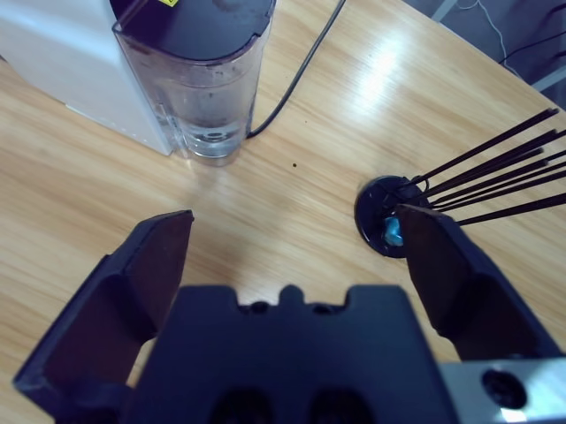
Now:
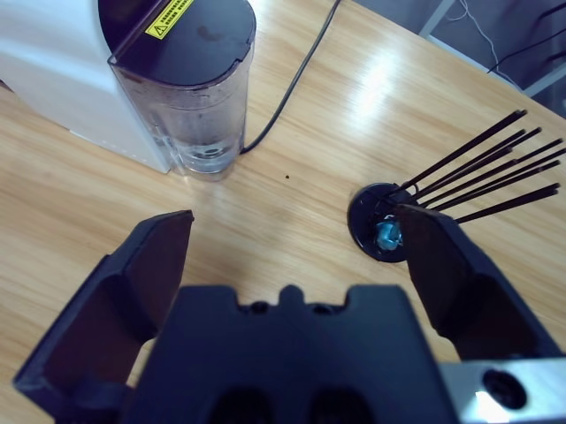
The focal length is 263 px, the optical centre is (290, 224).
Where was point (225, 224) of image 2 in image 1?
[229, 212]
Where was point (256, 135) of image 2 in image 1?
[264, 119]
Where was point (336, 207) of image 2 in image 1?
[343, 198]
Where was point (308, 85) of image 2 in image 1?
[319, 67]
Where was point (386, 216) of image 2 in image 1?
[393, 212]
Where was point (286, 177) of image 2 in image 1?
[294, 165]
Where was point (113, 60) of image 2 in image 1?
[118, 27]
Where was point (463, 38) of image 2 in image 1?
[473, 28]
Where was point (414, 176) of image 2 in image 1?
[427, 171]
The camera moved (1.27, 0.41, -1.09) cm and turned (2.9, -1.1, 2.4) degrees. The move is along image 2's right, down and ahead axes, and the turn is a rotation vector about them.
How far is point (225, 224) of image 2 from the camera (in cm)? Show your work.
Match in image 1: (229, 212)
Lens distortion: small
Corrected for the turn = (229, 212) rotated by (-2.9, 1.1, -2.4) degrees = (234, 228)
Disparity in x = 234 - 225 = 9 px, too small to triangulate
Estimated depth ≈ 32.0 cm
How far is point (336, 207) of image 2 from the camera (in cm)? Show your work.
Match in image 1: (343, 198)
Lens distortion: small
Corrected for the turn = (343, 198) rotated by (-2.9, 1.1, -2.4) degrees = (347, 209)
Disparity in x = 347 - 336 = 11 px
Pixels from centre = 347 - 290 = 57 px
Depth = (focal length * move right - pixels from centre * move ahead) / disparity = (263 * 1.27 - 57 * (-1.09)) / 11 = (334.01 - (-62.13)) / 11 = 396.14 / 11 = 36.0 cm
